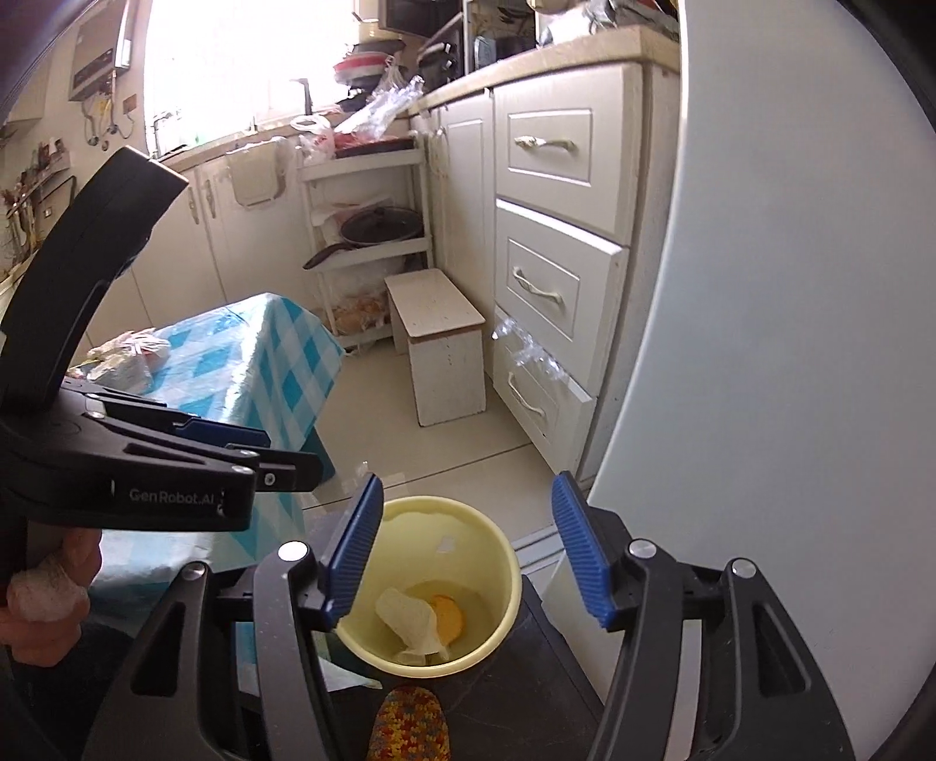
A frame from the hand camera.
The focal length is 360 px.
Query: Can the hand, opened 0.1 metres, get around the white stool?
Result: no
Query: Camera-to-pale appliance door range (meters)? Roughly is fine.
Result: 0.13 metres
Query: Which is the more distant of the white stool and the tissue?
Result: the white stool
Query: How far off is the bin from whoever took this picture (meters)? Roughly is fine.
Result: 0.42 metres
